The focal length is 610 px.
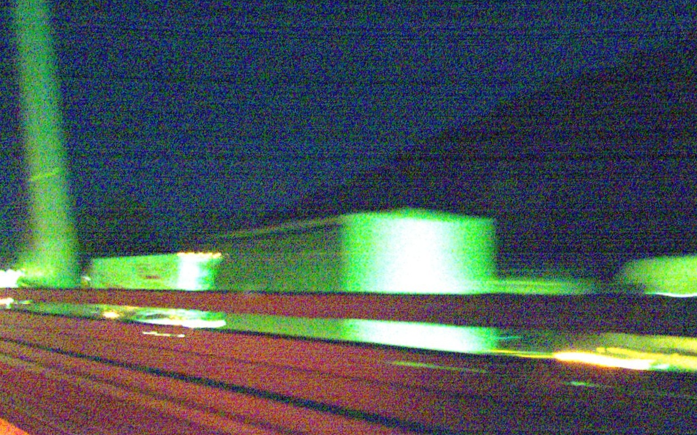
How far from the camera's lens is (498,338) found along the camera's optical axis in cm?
362

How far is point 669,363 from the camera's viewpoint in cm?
218

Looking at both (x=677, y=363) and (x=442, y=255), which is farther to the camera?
(x=442, y=255)

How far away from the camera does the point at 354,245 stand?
10.1 metres

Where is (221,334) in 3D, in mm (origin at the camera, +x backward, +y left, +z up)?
(-12823, 2558, -2361)

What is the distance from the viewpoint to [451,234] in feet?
35.5

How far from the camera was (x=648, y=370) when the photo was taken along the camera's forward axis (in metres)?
2.13

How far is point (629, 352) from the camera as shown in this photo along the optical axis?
2.40 m

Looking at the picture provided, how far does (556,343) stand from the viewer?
2623 millimetres

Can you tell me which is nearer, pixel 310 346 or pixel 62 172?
pixel 310 346

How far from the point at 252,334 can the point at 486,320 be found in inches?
380

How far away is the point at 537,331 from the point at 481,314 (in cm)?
30

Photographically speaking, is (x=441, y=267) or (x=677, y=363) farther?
(x=441, y=267)

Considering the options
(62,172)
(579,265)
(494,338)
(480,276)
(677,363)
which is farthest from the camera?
(579,265)

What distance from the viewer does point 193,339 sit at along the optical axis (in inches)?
557

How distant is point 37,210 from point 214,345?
426 centimetres

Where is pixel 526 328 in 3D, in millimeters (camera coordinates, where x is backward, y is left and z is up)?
(-2758, -834, -503)

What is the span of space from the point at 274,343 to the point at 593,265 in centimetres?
942

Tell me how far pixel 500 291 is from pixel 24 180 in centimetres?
1083

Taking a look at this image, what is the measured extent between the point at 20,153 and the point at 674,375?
1197cm

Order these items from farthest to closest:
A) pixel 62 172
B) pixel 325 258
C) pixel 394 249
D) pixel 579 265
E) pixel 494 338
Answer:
1. pixel 579 265
2. pixel 62 172
3. pixel 325 258
4. pixel 394 249
5. pixel 494 338

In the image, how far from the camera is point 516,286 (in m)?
2.95

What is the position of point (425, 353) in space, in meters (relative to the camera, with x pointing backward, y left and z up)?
(-10.07, -1.30, -2.22)
